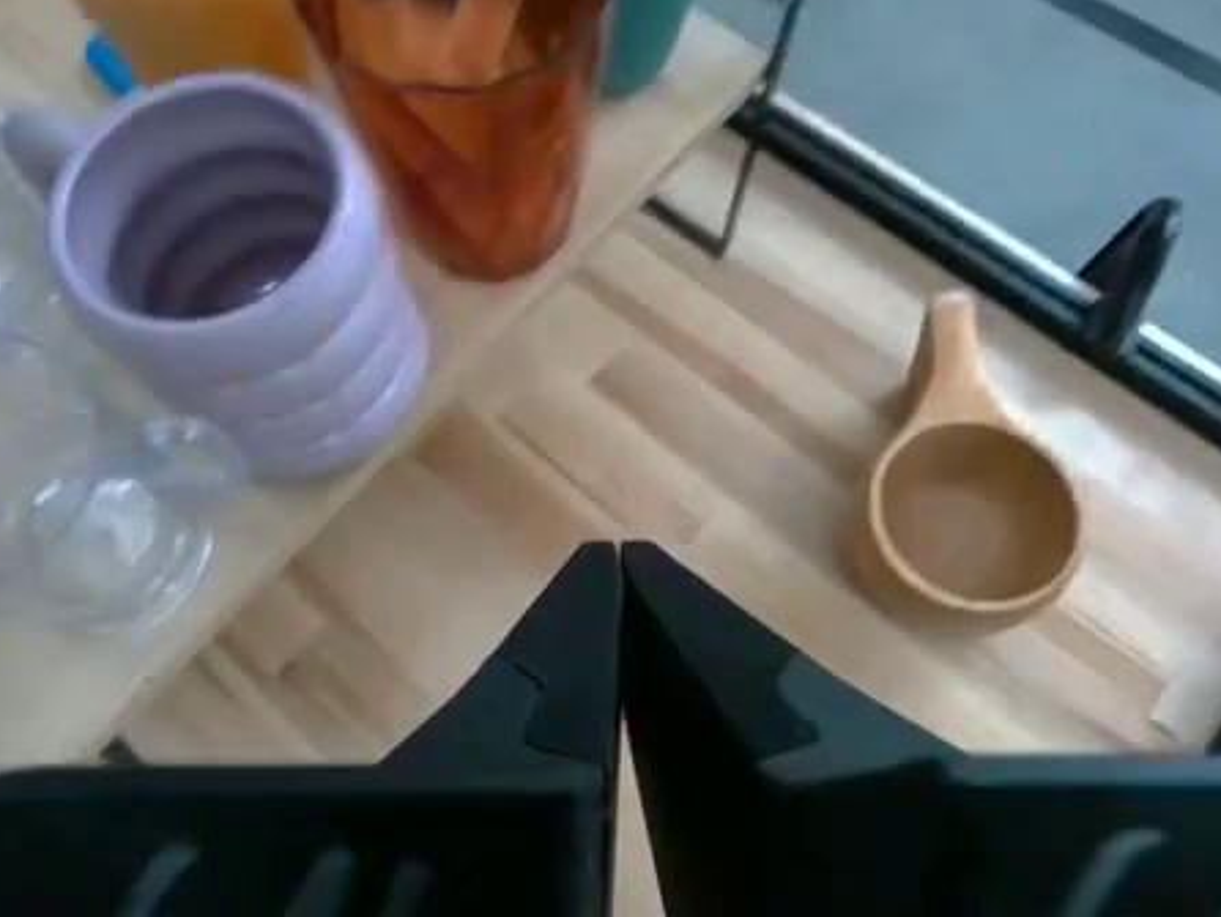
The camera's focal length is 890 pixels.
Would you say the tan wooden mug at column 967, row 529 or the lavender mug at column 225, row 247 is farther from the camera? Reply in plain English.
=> Between the tan wooden mug at column 967, row 529 and the lavender mug at column 225, row 247, the greater distance from the camera belongs to the tan wooden mug.
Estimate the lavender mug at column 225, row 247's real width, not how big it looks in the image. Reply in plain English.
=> The lavender mug at column 225, row 247 is roughly 77mm across.
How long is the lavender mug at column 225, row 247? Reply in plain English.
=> Lengthwise, the lavender mug at column 225, row 247 comes in at around 121mm.
